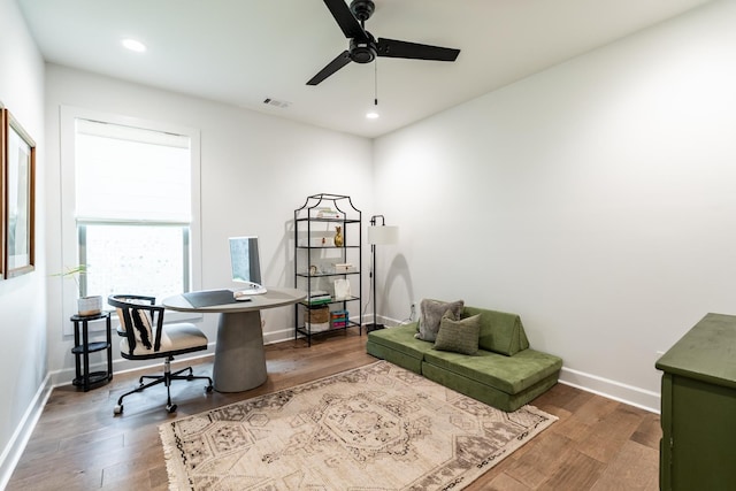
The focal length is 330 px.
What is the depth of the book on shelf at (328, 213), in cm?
440.2
